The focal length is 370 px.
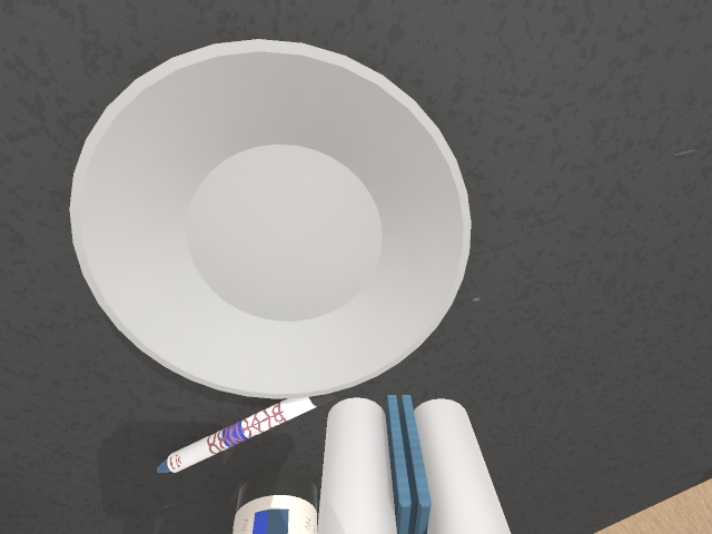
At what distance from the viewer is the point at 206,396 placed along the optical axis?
192mm

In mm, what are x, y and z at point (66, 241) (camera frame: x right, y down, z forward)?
(-115, -10, 146)

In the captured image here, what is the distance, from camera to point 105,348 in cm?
17.2

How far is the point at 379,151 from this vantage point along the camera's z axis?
0.429 ft

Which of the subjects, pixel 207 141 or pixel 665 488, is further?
pixel 665 488

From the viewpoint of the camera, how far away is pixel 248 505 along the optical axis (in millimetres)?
213

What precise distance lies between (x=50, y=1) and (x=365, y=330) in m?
0.156

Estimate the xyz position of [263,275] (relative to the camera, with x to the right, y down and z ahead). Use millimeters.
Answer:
(-40, 4, 157)

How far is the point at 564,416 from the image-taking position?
0.762 ft

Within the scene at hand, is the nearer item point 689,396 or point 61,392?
point 61,392

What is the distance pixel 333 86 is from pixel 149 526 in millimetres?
290

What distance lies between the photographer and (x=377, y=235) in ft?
0.506

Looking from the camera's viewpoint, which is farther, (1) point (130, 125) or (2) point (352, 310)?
(2) point (352, 310)

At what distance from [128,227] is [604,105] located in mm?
185

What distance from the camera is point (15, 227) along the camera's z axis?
141 mm

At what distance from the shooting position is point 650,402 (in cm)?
23.5

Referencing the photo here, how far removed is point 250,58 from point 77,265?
112 mm

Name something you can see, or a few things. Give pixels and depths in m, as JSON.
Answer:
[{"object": "pen", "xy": [241, 432], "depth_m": 0.195}, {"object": "plate", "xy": [270, 219], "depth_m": 0.146}]
